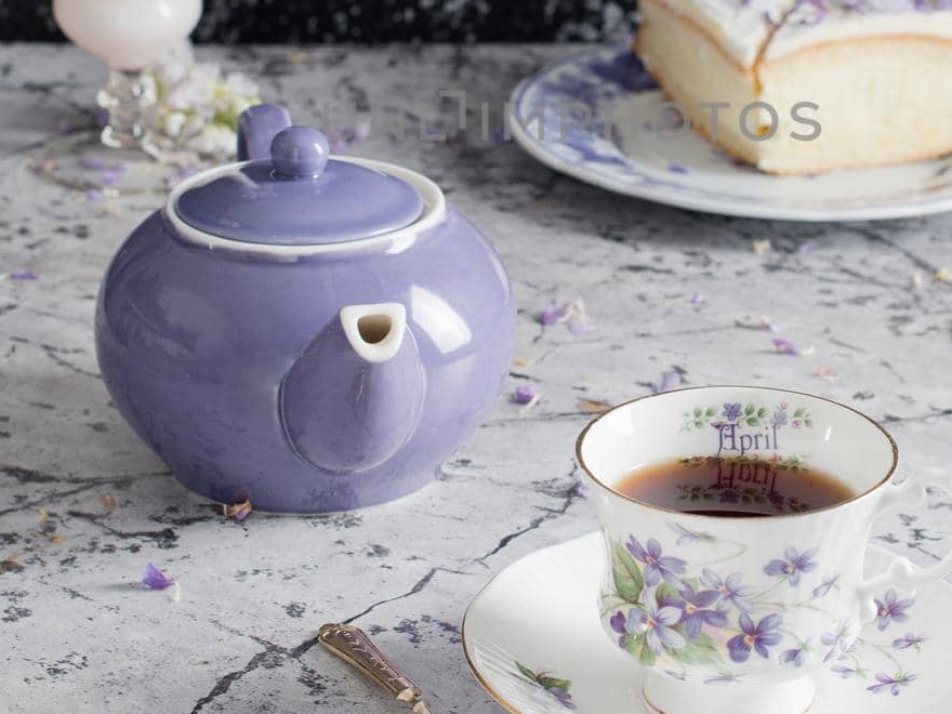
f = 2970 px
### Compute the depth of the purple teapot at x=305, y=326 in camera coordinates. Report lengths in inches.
about 32.1 inches

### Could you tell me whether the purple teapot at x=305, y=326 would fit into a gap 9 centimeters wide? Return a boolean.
false

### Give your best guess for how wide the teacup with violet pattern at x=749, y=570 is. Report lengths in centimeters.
about 9.0 centimeters

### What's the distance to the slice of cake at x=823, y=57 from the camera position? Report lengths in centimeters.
about 111.7 centimeters

